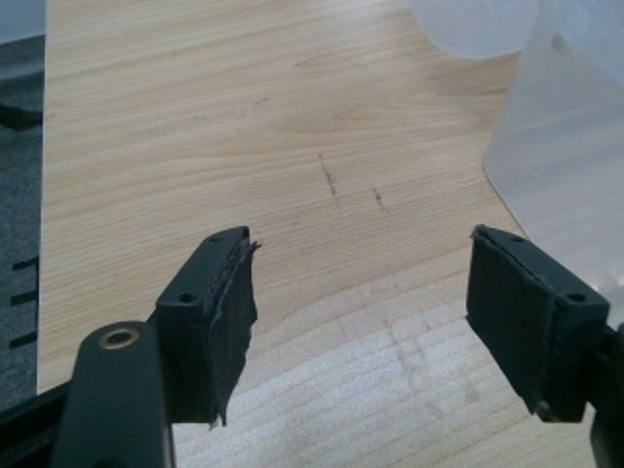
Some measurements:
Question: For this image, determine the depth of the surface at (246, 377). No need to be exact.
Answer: 0.18m

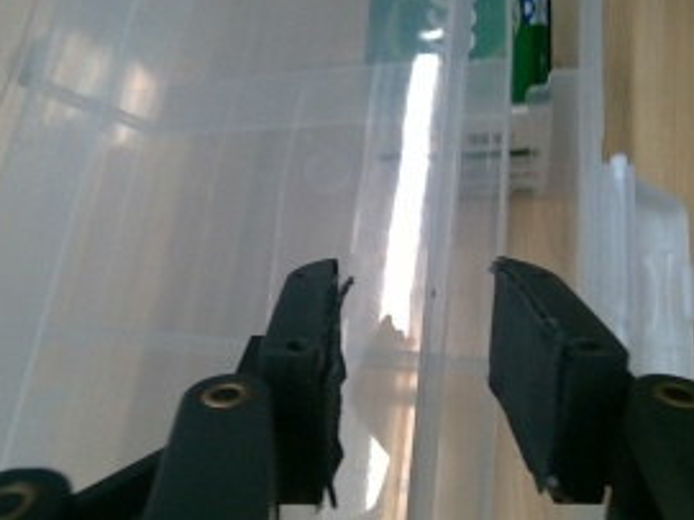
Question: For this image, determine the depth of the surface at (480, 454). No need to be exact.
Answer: 0.24m

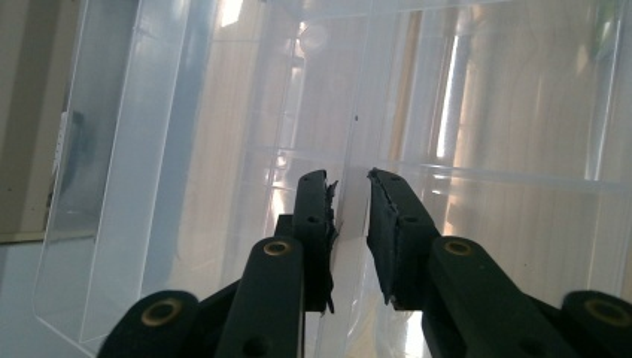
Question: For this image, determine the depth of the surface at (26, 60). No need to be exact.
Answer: 0.99m

